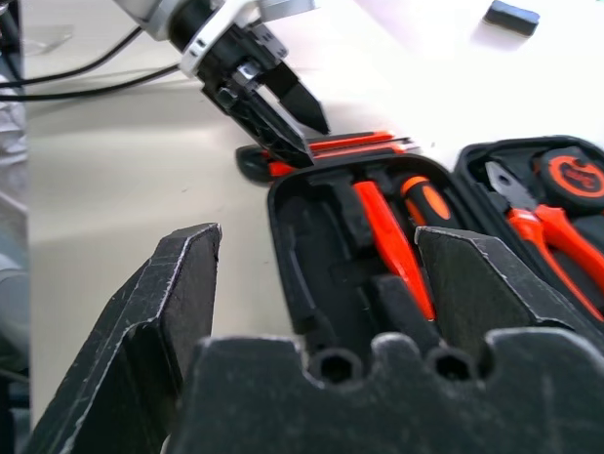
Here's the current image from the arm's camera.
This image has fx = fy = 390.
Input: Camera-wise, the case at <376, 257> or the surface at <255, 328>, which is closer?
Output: The surface at <255, 328>.
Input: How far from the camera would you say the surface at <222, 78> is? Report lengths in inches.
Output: About 9.8 in.
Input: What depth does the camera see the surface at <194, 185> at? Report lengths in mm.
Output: About 282 mm.
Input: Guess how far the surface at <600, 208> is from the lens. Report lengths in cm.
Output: About 26.9 cm.
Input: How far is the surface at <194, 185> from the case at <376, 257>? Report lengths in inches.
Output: About 5.5 in.
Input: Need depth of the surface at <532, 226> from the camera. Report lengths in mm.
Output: About 251 mm.
